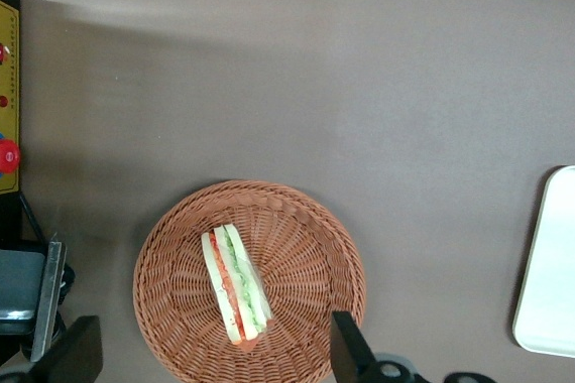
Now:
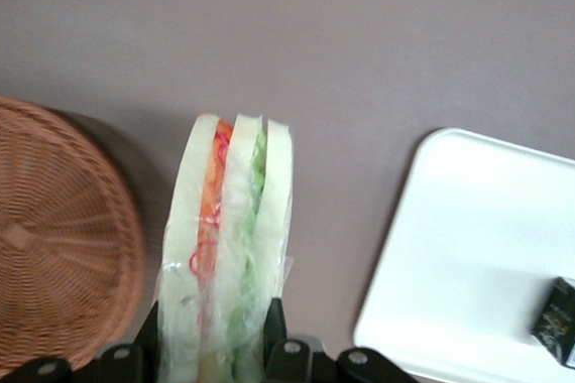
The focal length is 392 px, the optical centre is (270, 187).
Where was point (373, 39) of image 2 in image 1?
[503, 110]
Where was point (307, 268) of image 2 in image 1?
[470, 284]
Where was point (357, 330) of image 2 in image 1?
[515, 328]
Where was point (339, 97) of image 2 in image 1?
[483, 153]
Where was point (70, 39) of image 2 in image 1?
[281, 134]
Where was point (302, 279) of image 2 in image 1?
[467, 294]
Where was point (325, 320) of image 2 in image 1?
[488, 323]
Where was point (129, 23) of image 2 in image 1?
[326, 118]
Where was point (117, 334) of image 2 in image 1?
hidden
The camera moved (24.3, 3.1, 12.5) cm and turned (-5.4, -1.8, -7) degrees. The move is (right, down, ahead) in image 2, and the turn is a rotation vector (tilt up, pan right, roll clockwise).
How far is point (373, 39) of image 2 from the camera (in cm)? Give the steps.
Same point in image 1: (503, 110)
Lens distortion: small
Corrected for the turn = (503, 110) rotated by (5.4, 1.8, 7) degrees = (535, 100)
Shift in x = 535 - 373 = 162 px
Pixels from centre = 535 - 270 = 265 px
Depth = (focal length * move right - pixels from centre * move ahead) / shift = (392 * 24.3 - 265 * 12.5) / 162 = (9525.6 - 3312.5) / 162 = 6213.1 / 162 = 38.4 cm
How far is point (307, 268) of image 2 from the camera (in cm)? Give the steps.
Same point in image 1: (470, 284)
Lens distortion: small
Corrected for the turn = (470, 284) rotated by (5.4, 1.8, 7) degrees = (470, 271)
Shift in x = 470 - 307 = 163 px
Pixels from centre = 470 - 270 = 200 px
Depth = (focal length * move right - pixels from centre * move ahead) / shift = (392 * 24.3 - 200 * 12.5) / 163 = (9525.6 - 2500) / 163 = 7025.6 / 163 = 43.1 cm
